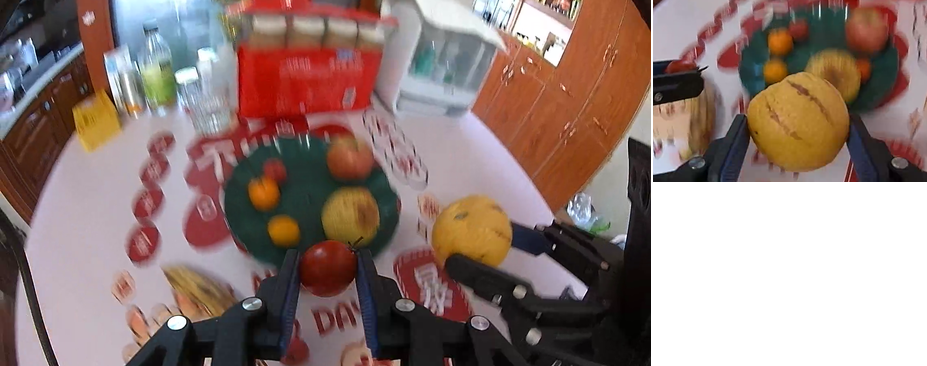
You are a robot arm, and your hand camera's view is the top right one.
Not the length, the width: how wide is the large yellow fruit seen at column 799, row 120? I'd put it at 4.9 centimetres.
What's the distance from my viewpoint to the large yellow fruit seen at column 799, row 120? About 9.6 centimetres from the camera.
